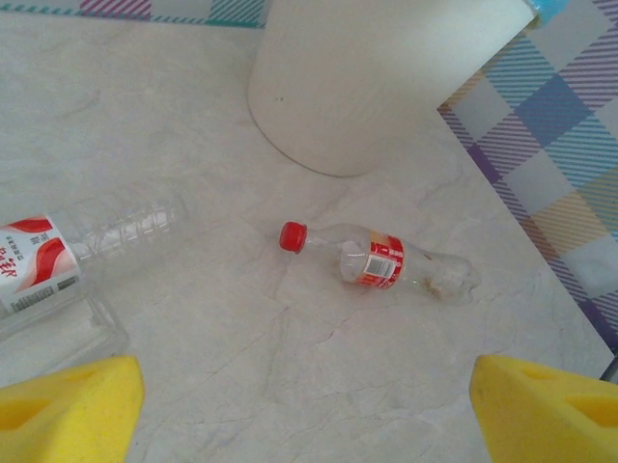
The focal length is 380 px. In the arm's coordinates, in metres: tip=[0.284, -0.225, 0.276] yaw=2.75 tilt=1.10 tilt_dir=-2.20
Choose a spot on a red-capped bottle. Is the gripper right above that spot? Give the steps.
Red-capped bottle: at (381, 262)
Where the gripper would land: (161, 449)
Gap right in the image ≈ 0.178 m
Gap up in the image ≈ 0.171 m
Image right, in the arm's axes = (cos(yaw), sin(yaw)) = (cos(2.75), sin(2.75)) = (-0.924, 0.382)
Image up, in the arm's axes = (-sin(yaw), cos(yaw)) = (-0.382, -0.924)
Move = gap right × image right + gap up × image up = 0.178 × (-0.924, 0.382) + 0.171 × (-0.382, -0.924) = (-0.230, -0.090) m
New position = tip + move = (0.284, -0.225) + (-0.230, -0.090) = (0.054, -0.315) m
Length of the move = √((-0.230)² + (-0.090)²) = 0.247 m
Lined up (within 0.02 m)? 0.247 ≥ 0.02, so no
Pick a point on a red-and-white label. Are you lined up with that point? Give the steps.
Red-and-white label: at (68, 256)
Where the gripper would land: (161, 449)
Gap right in the image ≈ -0.095 m
Gap up in the image ≈ 0.112 m
Image right, in the arm's axes = (cos(yaw), sin(yaw)) = (cos(2.75), sin(2.75)) = (-0.924, 0.382)
Image up, in the arm's axes = (-sin(yaw), cos(yaw)) = (-0.382, -0.924)
Move = gap right × image right + gap up × image up = -0.095 × (-0.924, 0.382) + 0.112 × (-0.382, -0.924) = (0.045, -0.140) m
New position = tip + move = (0.284, -0.225) + (0.045, -0.140) = (0.329, -0.365) m
Length of the move = √(0.045² + (-0.140)²) = 0.147 m
Lined up (within 0.02 m)? 0.147 ≥ 0.02, so no
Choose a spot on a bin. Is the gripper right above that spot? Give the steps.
Bin: at (377, 77)
Where the gripper would land: (161, 449)
Gap right in the image ≈ 0.117 m
Gap up in the image ≈ 0.307 m
Image right, in the arm's axes = (cos(yaw), sin(yaw)) = (cos(2.75), sin(2.75)) = (-0.924, 0.382)
Image up, in the arm's axes = (-sin(yaw), cos(yaw)) = (-0.382, -0.924)
Move = gap right × image right + gap up × image up = 0.117 × (-0.924, 0.382) + 0.307 × (-0.382, -0.924) = (-0.225, -0.239) m
New position = tip + move = (0.284, -0.225) + (-0.225, -0.239) = (0.059, -0.464) m
Length of the move = √((-0.225)² + (-0.239)²) = 0.328 m
Lined up (within 0.02 m)? 0.328 ≥ 0.02, so no
